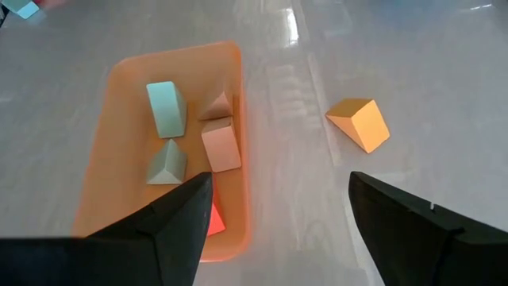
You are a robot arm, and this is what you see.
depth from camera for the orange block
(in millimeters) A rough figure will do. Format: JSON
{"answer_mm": 231}
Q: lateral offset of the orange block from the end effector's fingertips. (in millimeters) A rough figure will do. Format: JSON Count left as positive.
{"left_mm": -87}
